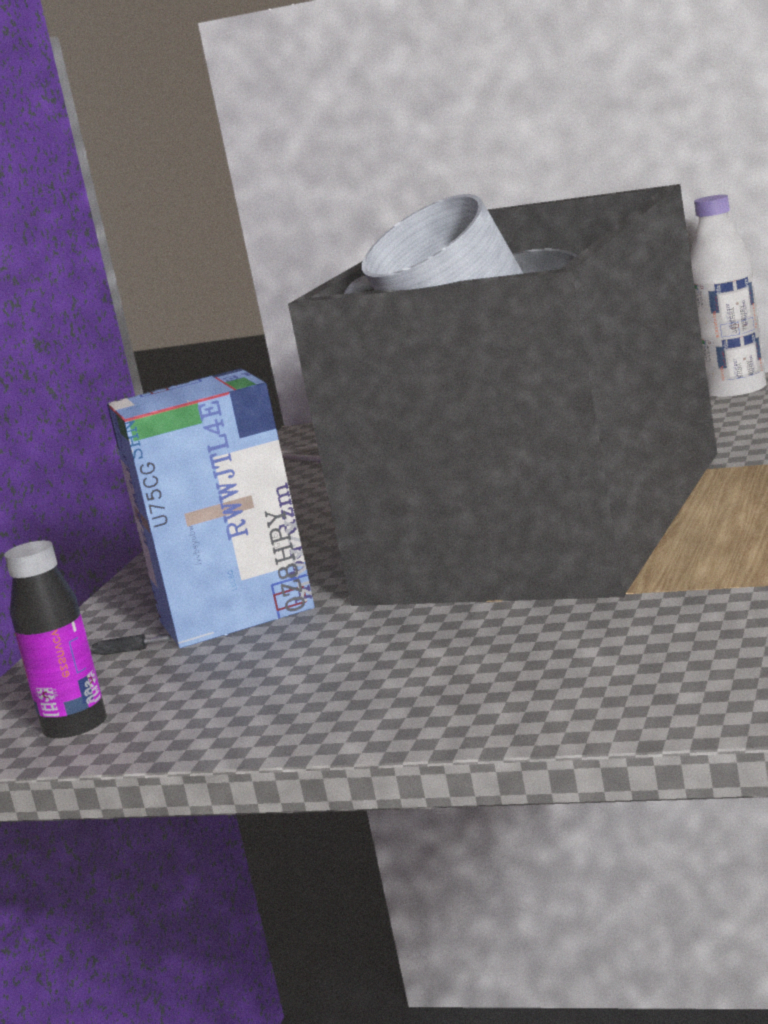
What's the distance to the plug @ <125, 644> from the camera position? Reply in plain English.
4.0 feet, roughly.
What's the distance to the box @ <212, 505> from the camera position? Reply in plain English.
3.9 feet, roughly.
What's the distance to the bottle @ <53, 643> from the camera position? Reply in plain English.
3.5 feet, roughly.
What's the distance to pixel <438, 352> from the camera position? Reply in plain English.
3.7 feet, roughly.
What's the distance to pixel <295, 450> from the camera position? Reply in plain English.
5.4 feet, roughly.
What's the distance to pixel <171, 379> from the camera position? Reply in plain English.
18.7 feet, roughly.
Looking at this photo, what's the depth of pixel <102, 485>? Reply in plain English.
I'd say 5.7 feet.
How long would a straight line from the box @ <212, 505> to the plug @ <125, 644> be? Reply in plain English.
Around 0.4 feet, point to point.
